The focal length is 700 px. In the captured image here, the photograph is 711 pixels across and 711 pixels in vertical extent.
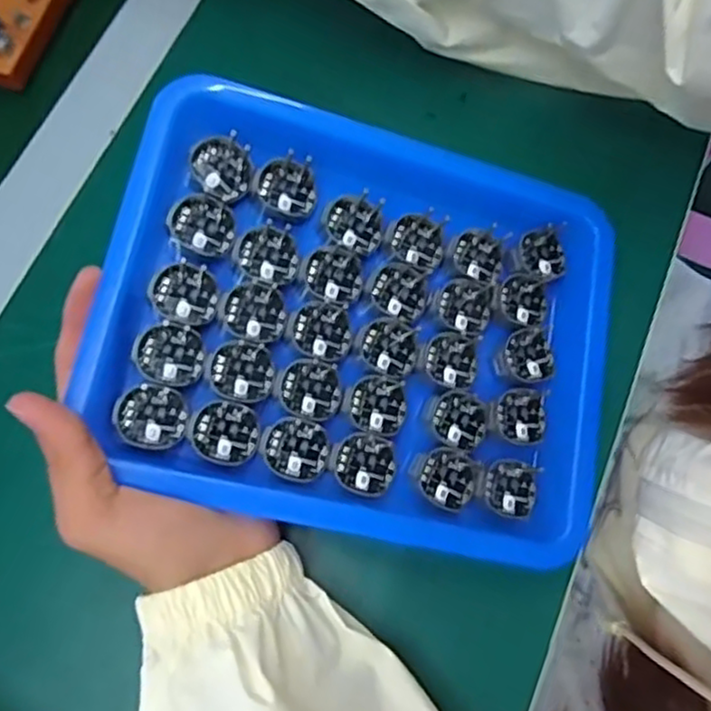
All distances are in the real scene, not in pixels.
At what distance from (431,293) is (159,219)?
0.124 metres

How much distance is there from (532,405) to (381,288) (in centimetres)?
8.8

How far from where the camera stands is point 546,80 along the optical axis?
1.223 ft

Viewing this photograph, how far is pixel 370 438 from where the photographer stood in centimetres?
30.2

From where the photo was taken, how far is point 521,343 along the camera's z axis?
1.077 feet

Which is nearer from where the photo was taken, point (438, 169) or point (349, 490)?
point (349, 490)

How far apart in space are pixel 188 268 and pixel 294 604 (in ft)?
0.473

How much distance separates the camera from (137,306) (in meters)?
0.289

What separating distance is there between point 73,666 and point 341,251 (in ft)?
0.709

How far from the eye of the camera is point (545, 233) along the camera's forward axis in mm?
342

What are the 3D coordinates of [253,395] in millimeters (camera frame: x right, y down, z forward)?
(-43, 17, 294)

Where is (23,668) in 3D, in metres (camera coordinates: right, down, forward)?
(-0.141, 0.133, 0.298)

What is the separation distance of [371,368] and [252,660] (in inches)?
4.99

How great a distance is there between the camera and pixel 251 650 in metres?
0.246

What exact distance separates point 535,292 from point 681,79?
10.8 cm

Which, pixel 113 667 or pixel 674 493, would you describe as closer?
pixel 674 493

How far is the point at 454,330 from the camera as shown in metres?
0.320

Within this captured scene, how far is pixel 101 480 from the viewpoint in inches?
9.89

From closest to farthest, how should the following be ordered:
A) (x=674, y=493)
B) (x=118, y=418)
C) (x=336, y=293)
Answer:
(x=674, y=493) → (x=118, y=418) → (x=336, y=293)

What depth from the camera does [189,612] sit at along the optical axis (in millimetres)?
255

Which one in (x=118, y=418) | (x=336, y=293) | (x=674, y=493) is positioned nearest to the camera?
(x=674, y=493)

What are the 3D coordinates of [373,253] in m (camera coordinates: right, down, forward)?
(0.008, -0.046, 0.318)
